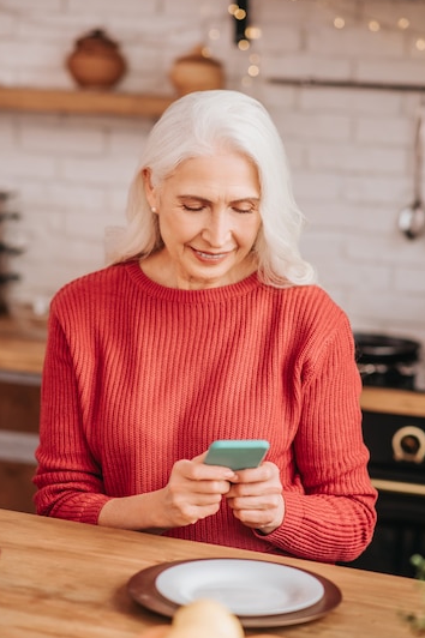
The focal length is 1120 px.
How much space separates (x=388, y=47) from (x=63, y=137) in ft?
3.63

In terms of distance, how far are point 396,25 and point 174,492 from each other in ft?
6.98

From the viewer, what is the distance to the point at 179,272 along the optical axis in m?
2.08

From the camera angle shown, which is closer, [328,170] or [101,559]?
[101,559]

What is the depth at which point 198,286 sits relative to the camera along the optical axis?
2080mm

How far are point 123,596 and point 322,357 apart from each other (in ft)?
2.30

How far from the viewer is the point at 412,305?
3.46 metres

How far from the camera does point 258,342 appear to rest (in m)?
2.01

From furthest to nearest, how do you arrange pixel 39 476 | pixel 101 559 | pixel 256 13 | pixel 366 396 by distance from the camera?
pixel 256 13 > pixel 366 396 > pixel 39 476 > pixel 101 559

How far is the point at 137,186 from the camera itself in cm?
208

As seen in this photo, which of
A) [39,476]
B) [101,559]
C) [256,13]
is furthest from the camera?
[256,13]

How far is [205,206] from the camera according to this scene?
1939 millimetres

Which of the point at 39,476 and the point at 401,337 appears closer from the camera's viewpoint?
the point at 39,476

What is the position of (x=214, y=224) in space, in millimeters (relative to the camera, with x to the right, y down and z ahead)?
(3, -162, 1920)

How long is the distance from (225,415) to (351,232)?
166cm

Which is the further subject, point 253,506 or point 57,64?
point 57,64

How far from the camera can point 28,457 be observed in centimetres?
343

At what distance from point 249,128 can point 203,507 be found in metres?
0.66

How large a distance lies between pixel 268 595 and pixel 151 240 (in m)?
0.92

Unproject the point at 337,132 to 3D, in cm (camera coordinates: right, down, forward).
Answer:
(39, -58, 346)

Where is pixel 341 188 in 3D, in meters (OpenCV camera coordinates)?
(0.40, -0.41, 3.48)

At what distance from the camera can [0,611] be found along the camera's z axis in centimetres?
135

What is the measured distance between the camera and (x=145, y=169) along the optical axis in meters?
2.03
